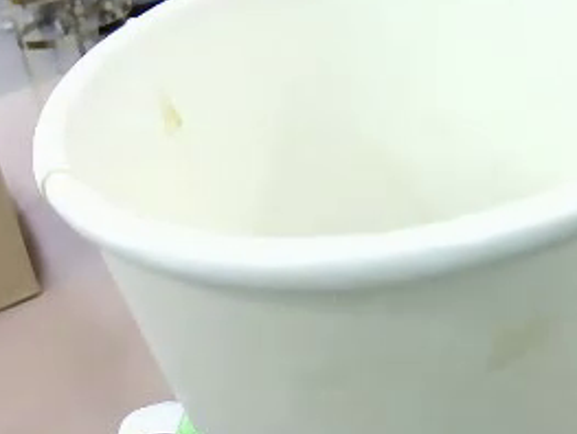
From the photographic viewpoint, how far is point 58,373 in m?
0.41

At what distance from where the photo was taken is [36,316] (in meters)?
0.46

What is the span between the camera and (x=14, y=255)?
46.5cm

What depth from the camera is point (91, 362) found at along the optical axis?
1.355 feet

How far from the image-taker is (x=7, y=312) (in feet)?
1.55
